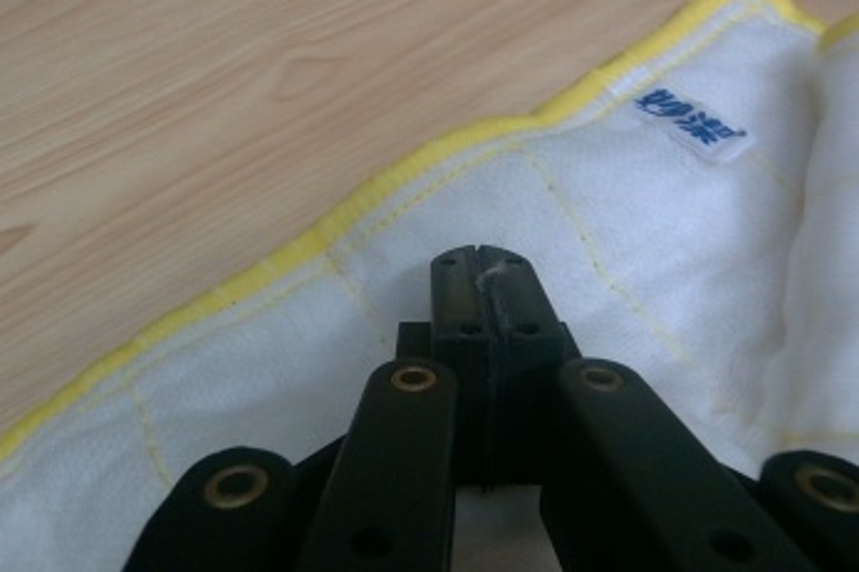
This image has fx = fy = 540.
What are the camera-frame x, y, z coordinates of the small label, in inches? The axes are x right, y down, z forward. (2.5, -1.5, 5.1)
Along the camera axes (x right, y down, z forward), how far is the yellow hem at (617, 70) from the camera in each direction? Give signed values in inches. (1.9, -2.0, 5.3)
